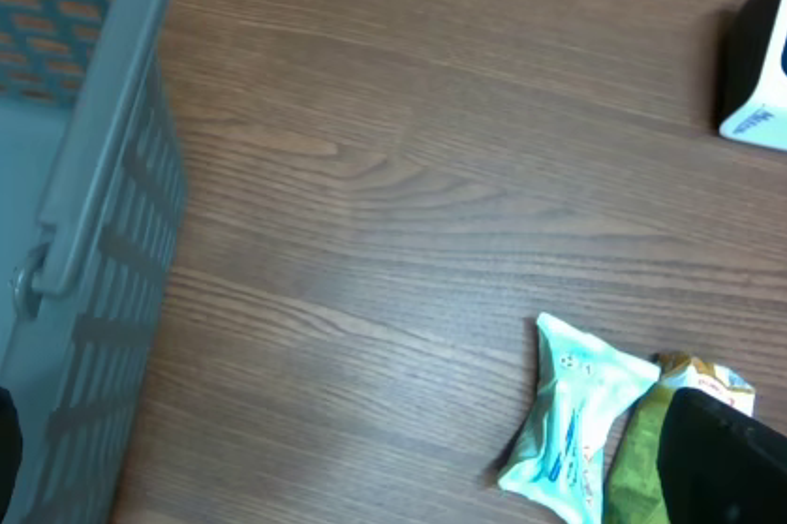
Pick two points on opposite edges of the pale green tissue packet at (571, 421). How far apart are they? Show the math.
Real size: about 11.4 cm
Edges: (543, 502), (601, 340)
Apparent size = sqrt((601 - 543)^2 + (502 - 340)^2) = 172 px
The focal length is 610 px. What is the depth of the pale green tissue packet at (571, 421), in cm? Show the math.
Depth = focal length * real size / apparent size = 610 * 11.4 / 172 = 40.4 cm
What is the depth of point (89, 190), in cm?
17.6
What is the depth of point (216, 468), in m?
0.42
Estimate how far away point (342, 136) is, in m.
0.48
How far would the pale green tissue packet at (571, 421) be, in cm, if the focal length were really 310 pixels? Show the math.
Depth = focal length * real size / apparent size = 310 * 11.4 / 172 = 20.5 cm
